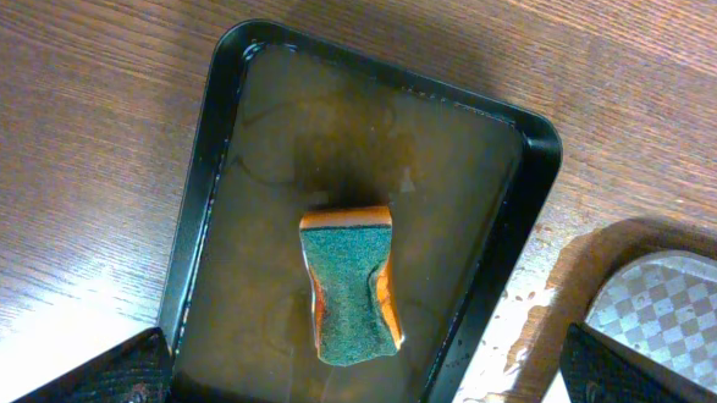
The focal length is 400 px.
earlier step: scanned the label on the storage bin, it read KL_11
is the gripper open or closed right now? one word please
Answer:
open
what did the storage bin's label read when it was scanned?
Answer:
the label read KL_11.
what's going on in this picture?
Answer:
a green and orange sponge sits in a dark tray on a wooden surface, with gripper fingers at the bottom corners and a pale patterned item off to the right.
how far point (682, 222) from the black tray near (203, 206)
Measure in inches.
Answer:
My estimate is 12.5 inches.
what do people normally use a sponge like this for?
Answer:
it's normally used for scrubbing and cleaning dishes or surfaces.
